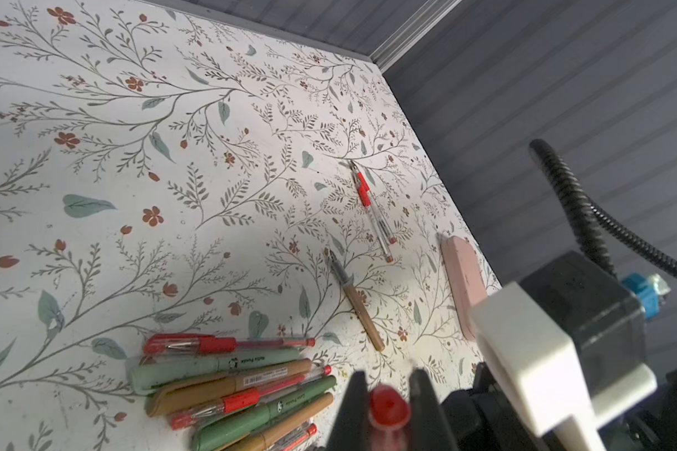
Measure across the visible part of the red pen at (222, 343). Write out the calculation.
True size ≈ 14.5 cm
Edge pixels: (144, 344), (315, 342)
Size in pixels = √((315 - 144)² + (344 - 342)²) = 171 px
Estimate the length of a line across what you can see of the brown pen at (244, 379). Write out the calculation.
True size ≈ 13.3 cm
Edge pixels: (149, 403), (311, 363)
Size in pixels = √((311 - 149)² + (403 - 363)²) = 167 px
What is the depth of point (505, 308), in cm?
12.1
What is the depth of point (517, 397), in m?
0.11
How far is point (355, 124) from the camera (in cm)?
65.4
